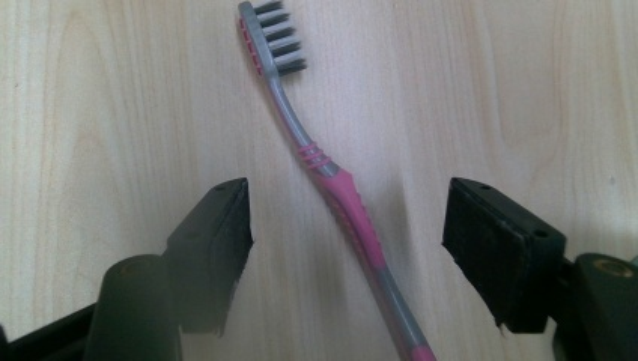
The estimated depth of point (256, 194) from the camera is 123mm.
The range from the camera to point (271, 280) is 122mm.
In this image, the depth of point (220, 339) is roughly 119mm.
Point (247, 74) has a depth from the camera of 125mm.
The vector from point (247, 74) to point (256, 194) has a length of 46mm.
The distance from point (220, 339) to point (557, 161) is 154mm.
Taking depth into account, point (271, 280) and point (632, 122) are 170mm apart.
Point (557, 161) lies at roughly 138mm from the camera.
